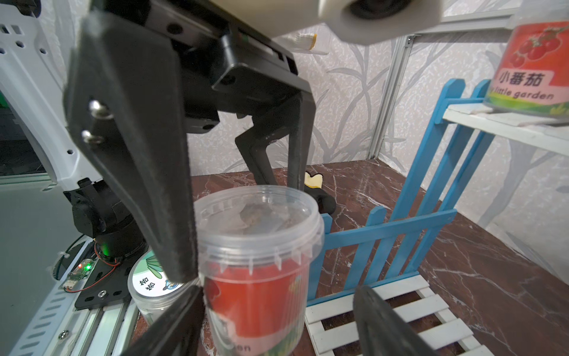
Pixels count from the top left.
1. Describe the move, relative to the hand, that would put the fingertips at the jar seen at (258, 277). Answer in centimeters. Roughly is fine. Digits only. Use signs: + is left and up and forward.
1, 2, -1
